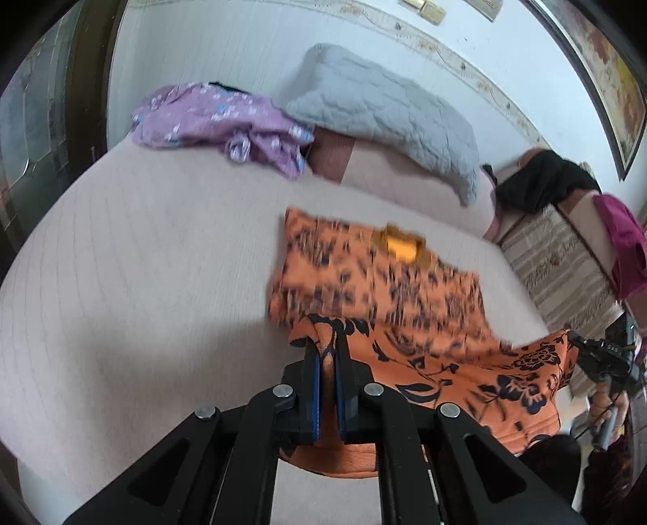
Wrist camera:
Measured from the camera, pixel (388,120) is 50.2 centimeters away.
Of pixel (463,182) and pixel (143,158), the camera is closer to pixel (143,158).
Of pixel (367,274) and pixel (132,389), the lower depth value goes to pixel (132,389).
